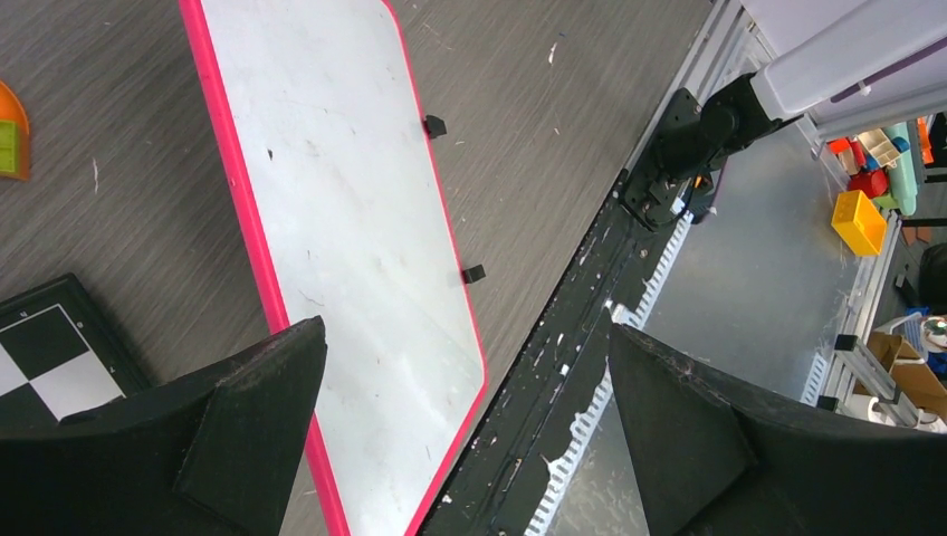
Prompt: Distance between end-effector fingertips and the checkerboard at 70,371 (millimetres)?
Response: 310 mm

